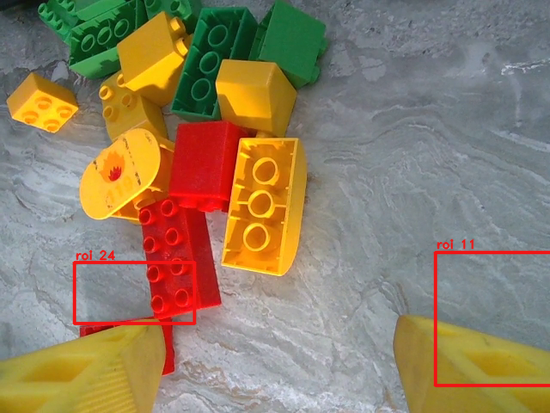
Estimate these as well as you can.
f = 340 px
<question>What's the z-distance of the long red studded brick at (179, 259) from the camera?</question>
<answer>Depth: 17.4 centimeters.</answer>
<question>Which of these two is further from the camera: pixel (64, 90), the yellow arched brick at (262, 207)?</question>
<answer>That's pixel (64, 90).</answer>
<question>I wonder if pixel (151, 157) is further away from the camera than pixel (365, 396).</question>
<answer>Yep.</answer>
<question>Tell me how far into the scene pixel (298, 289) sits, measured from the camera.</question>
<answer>I'd say 17.0 centimeters.</answer>
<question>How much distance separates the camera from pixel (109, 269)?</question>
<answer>About 22.3 centimeters from the camera.</answer>
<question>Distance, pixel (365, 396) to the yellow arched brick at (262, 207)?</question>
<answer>Close to 9.8 centimeters.</answer>
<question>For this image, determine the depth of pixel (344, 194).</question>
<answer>Its depth is about 16.8 centimeters.</answer>
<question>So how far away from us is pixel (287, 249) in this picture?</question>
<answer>Somewhere near 15.6 centimeters.</answer>
